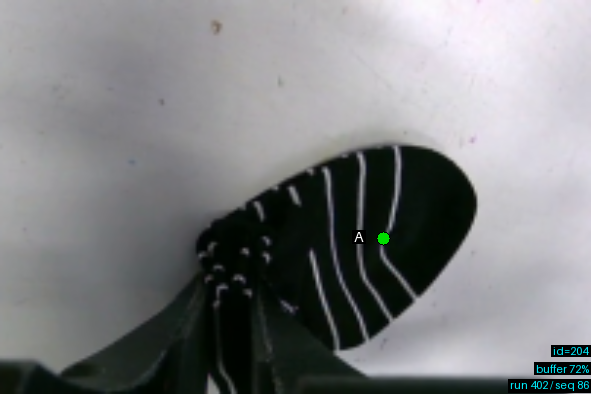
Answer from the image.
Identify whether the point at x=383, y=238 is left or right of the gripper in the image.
Right.

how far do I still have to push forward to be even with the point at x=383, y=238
2.7 cm.

